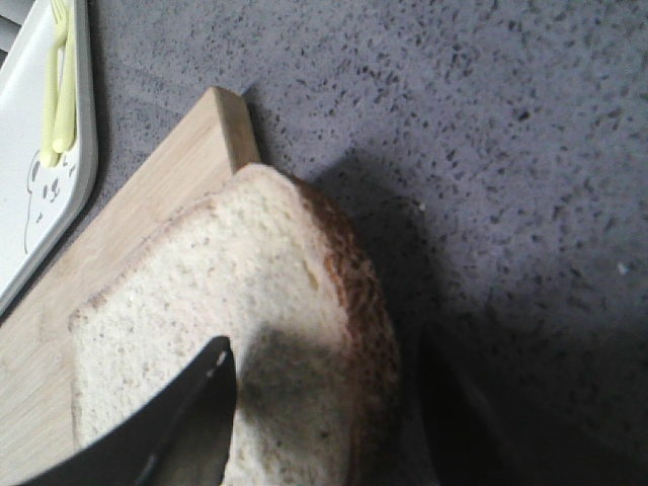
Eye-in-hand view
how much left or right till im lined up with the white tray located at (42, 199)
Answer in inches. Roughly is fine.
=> 8 in left.
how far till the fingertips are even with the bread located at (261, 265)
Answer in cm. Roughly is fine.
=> Around 2 cm to go.
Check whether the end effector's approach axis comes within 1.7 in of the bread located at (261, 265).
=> Yes
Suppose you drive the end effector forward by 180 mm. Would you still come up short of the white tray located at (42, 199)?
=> Yes
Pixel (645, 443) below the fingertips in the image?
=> Yes.
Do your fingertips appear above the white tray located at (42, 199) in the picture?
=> No.
